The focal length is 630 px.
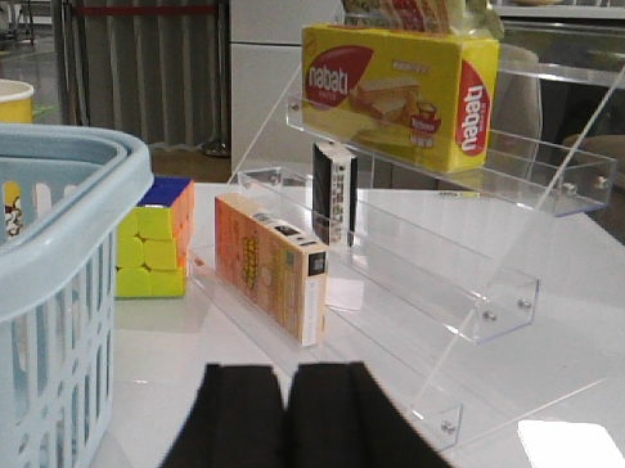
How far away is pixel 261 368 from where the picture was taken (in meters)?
0.109

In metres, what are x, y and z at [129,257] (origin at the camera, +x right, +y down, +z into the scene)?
(-0.163, 0.021, 0.554)

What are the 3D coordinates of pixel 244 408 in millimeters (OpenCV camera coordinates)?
(-10, 27, 97)

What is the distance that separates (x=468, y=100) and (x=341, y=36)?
140mm

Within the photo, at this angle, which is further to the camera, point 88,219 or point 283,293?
point 283,293

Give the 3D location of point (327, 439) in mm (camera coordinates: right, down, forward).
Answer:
(2, 30, 92)

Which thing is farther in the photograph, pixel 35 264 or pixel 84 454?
pixel 84 454

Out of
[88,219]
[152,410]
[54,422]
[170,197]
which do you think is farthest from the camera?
[170,197]

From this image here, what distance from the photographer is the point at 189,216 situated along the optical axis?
24.05 inches

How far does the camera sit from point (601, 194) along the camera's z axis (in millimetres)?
407

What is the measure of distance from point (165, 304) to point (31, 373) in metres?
0.319

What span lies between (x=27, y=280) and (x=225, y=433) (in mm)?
141

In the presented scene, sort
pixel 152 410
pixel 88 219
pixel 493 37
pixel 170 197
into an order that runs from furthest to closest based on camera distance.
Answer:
1. pixel 170 197
2. pixel 493 37
3. pixel 152 410
4. pixel 88 219

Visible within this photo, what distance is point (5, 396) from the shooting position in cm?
23.1

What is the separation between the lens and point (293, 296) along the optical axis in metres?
0.492

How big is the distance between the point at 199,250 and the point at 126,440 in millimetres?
292

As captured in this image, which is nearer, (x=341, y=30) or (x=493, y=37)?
(x=493, y=37)

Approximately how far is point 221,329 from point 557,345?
263 mm

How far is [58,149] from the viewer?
373 mm

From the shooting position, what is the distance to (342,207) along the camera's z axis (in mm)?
500

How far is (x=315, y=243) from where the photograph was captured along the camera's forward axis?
48.9cm

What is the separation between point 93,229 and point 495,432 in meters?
0.301

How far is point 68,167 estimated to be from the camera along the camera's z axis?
373mm
